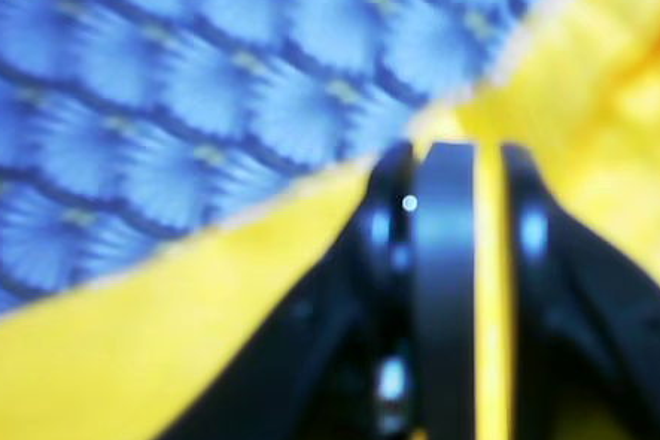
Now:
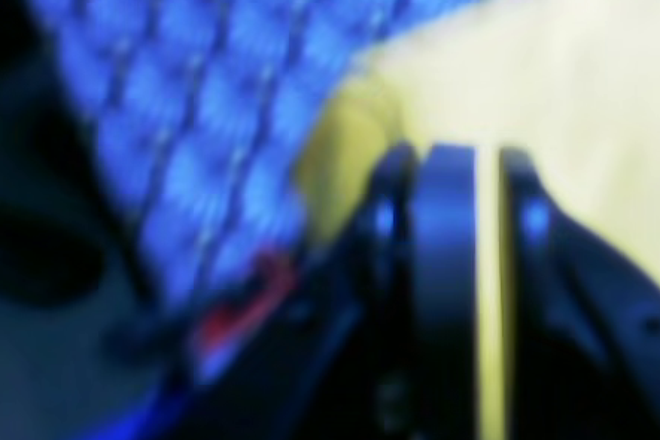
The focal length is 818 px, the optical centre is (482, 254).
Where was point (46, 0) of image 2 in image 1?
out of view
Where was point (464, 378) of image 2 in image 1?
on the gripper
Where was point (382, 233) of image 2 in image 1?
on the gripper
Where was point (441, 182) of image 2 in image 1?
on the gripper
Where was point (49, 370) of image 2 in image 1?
out of view
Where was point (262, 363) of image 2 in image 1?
on the gripper
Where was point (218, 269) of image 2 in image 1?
out of view
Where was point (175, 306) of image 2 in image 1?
out of view
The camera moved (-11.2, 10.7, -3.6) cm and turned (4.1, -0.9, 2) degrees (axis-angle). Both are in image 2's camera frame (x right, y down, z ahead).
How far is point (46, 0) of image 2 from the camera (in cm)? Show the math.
Same point in image 1: out of view, so can't triangulate
Depth by eye: about 27.8 cm
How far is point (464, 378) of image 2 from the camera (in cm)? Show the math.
Same point in image 1: it moves with the camera, so can't triangulate
Depth by eye: about 9.6 cm
